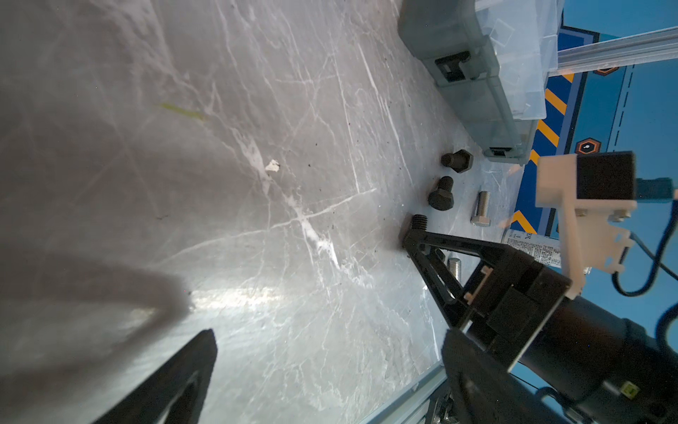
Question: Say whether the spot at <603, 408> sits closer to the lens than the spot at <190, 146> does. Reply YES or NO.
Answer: NO

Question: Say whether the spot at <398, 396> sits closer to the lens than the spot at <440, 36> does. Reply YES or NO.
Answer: NO

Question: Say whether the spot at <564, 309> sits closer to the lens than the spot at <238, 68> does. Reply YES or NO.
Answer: NO

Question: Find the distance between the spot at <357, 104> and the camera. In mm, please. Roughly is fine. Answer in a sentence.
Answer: It's 155 mm away.

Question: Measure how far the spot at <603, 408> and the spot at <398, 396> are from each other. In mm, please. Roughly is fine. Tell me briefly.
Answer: Just about 207 mm.

